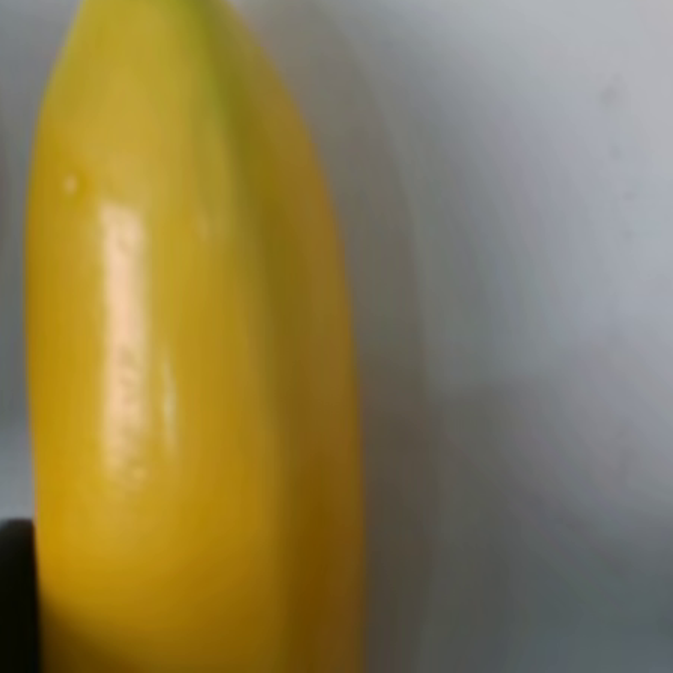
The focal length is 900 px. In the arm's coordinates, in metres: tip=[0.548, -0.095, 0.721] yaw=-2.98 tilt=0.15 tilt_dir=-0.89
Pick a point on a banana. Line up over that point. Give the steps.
Banana: at (178, 372)
Going straight down, the gripper lands at: (377, 551)
Error right in the picture ≈ -0.018 m
Error up in the picture ≈ 0.035 m
Picture right, in the arm's axes = (cos(yaw), sin(yaw)) = (cos(-2.98), sin(-2.98)) = (-0.987, -0.161)
Picture up, in the arm's axes = (-sin(yaw), cos(yaw)) = (0.161, -0.987)
Move = error right × picture right + error up × picture up = -0.018 × (-0.987, -0.161) + 0.035 × (0.161, -0.987) = (0.023, -0.032) m
Target = tip + move = (0.548, -0.095) + (0.023, -0.032) = (0.571, -0.127) m
Distance to move = √(0.023² + (-0.032)²) = 0.039 m
Lined up before moving (within 0.02 m)? 0.039 ≥ 0.02, so no
